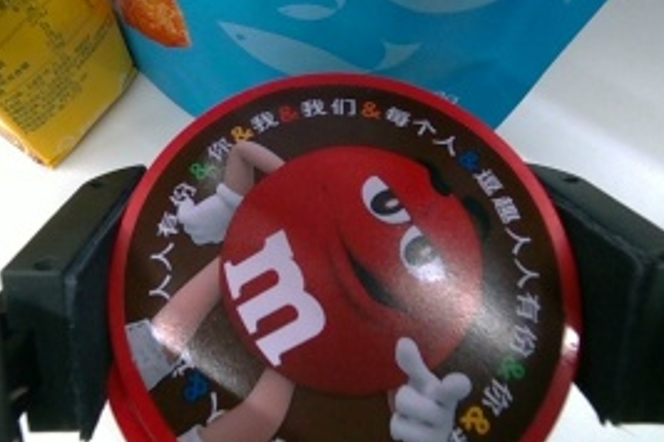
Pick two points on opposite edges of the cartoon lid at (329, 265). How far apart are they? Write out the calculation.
Real size: about 6.5 cm
Edge pixels: (113, 265), (573, 265)
Size in pixels = 573 - 113 = 460 px
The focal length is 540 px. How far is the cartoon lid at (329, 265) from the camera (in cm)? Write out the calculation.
Depth = focal length * real size / size in pixels = 540 * 6.5 / 460 = 7.6 cm
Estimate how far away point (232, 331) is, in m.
0.073
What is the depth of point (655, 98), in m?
0.145
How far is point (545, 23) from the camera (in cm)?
10.0
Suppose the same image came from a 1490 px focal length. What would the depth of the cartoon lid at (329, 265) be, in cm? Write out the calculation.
Depth = focal length * real size / size in pixels = 1490 * 6.5 / 460 = 21.1 cm
